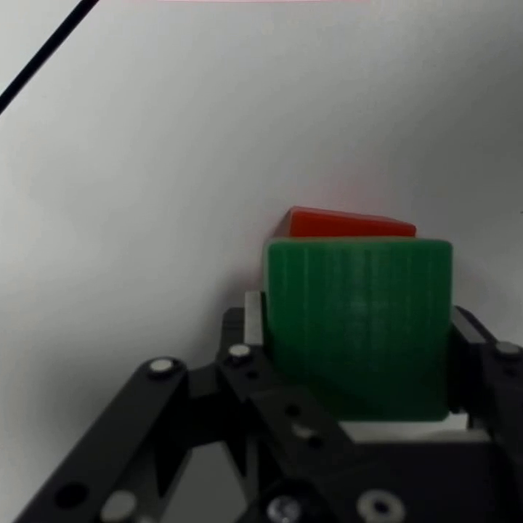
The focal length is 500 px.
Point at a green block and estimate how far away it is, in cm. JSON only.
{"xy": [358, 291], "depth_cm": 13.8}
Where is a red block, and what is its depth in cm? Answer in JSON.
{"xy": [313, 222], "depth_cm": 20.2}
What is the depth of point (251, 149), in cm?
24.4
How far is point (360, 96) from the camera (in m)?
0.24
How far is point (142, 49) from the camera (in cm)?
24.1
